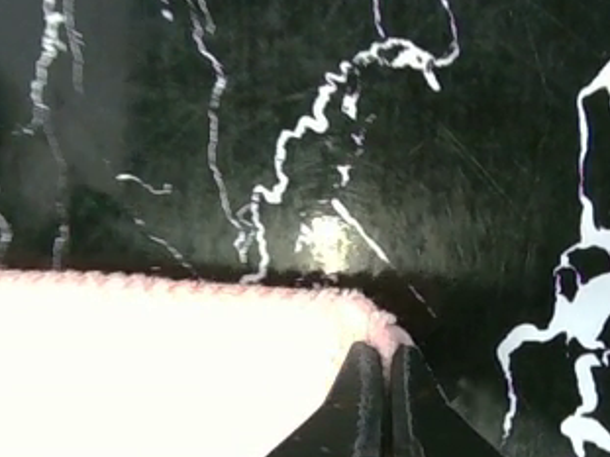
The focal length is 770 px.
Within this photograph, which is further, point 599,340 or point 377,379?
point 599,340

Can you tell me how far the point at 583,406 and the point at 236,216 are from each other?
0.273 feet

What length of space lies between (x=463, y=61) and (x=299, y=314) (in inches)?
2.45

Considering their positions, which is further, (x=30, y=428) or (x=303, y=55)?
(x=30, y=428)

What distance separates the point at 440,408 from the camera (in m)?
0.105

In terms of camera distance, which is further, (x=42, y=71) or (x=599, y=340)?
(x=42, y=71)

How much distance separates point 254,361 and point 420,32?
0.255 feet

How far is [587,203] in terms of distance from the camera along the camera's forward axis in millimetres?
141

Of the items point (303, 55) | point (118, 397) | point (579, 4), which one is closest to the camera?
point (579, 4)

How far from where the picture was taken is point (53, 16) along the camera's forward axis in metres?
0.182

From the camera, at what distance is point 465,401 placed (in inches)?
6.15

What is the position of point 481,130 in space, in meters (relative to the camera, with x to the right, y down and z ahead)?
(0.034, -0.019, 0.147)

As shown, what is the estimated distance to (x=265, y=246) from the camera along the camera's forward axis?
0.556ft

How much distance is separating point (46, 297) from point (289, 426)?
6.8cm

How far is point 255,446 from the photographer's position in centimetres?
17.3

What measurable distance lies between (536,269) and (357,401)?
0.181 ft

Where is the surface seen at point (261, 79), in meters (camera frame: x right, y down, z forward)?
(-0.009, -0.031, 0.164)

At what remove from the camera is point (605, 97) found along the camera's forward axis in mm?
137

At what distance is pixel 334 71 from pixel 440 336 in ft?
0.191

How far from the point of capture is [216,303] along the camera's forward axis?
17.3 cm

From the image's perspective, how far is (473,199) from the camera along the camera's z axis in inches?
5.90

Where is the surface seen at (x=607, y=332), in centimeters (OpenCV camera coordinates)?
(5.9, 2.0, 14.3)

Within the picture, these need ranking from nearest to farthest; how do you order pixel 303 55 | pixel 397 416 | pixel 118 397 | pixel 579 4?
pixel 397 416 < pixel 579 4 < pixel 303 55 < pixel 118 397
